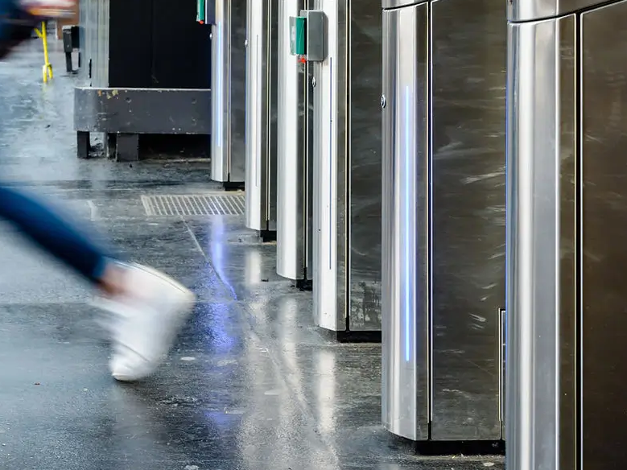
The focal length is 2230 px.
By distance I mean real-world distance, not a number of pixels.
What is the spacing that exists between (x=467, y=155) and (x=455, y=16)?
0.31m

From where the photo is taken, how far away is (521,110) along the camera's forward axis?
317 cm

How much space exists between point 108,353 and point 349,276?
0.78 metres

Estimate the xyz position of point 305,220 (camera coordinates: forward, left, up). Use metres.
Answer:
(7.79, 0.03, 0.05)

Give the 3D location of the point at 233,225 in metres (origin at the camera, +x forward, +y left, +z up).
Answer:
(9.92, 0.35, 0.04)

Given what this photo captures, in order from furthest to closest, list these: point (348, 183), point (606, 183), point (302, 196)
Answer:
point (302, 196)
point (348, 183)
point (606, 183)

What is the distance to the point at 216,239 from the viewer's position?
9.38 meters

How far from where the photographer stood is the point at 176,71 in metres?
13.6

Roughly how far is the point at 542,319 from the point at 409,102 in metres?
1.77

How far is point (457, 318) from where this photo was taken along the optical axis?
4.98 m

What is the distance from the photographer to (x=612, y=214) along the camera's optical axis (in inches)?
124

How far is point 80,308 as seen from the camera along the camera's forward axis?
23.7 feet

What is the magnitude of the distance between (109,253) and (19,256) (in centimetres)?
307

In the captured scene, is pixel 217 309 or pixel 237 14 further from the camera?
pixel 237 14

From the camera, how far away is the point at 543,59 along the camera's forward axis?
3.09m

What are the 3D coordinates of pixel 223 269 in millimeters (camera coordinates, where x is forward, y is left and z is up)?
(8371, 338, -128)

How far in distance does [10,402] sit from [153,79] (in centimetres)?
816

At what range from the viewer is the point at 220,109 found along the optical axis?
11092 mm

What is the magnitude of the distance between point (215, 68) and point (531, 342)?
810 cm

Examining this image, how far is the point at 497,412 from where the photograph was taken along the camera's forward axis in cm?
503

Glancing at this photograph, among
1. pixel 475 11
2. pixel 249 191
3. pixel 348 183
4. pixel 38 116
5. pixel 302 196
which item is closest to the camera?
pixel 475 11

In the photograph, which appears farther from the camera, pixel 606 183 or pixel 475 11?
pixel 475 11
